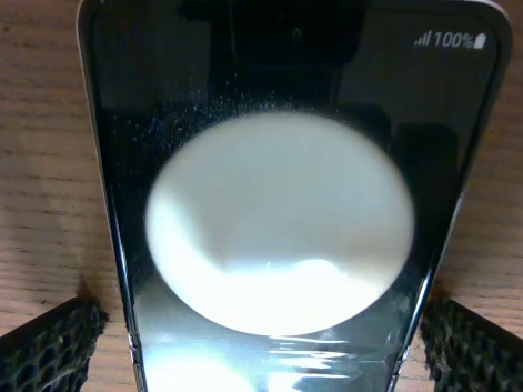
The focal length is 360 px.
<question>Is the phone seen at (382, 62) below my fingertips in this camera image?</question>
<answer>no</answer>
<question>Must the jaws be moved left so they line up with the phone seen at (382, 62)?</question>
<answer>no</answer>
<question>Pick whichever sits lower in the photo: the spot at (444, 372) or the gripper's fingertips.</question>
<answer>the spot at (444, 372)</answer>
